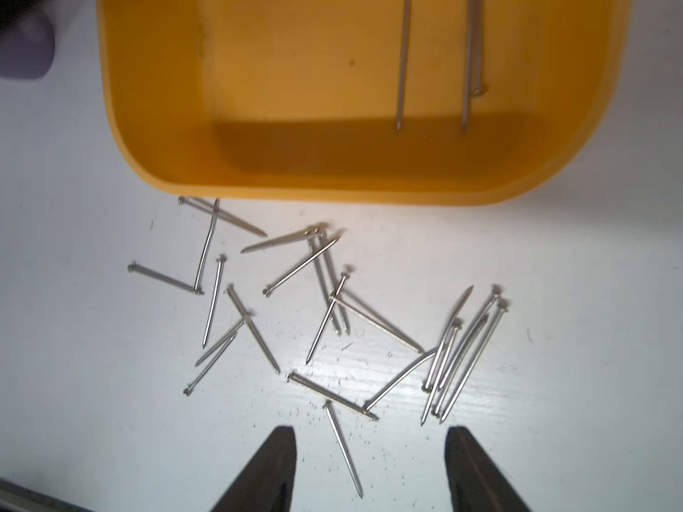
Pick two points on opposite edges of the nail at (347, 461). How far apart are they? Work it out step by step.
Actual size ≈ 7.4 cm
Edges: (326, 401), (360, 497)
Size in pixels = √((360 − 326)² + (497 − 401)²) = 102 px
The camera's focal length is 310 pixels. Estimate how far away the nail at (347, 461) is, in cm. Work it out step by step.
Distance = focal length × actual size / size in pixels = 310 × 7.4 / 102 = 22.5 cm
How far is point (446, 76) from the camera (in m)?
0.178
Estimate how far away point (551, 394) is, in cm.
18.9
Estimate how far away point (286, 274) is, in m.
0.220
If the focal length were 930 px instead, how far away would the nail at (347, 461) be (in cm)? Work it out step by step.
Distance = focal length × actual size / size in pixels = 930 × 7.4 / 102 = 67.5 cm
